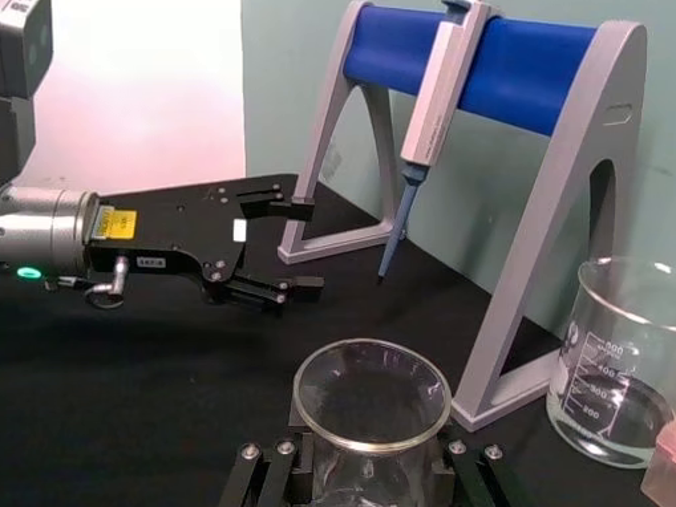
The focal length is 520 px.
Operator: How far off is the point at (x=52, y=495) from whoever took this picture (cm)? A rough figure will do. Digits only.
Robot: 31
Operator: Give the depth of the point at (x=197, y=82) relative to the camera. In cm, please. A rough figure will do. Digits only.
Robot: 100
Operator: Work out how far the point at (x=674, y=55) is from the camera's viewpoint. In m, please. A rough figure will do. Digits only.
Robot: 0.35
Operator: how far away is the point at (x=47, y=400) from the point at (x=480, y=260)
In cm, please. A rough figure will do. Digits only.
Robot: 41
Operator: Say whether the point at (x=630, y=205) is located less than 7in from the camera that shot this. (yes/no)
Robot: no
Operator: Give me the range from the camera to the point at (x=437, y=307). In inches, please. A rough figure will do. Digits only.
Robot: 20
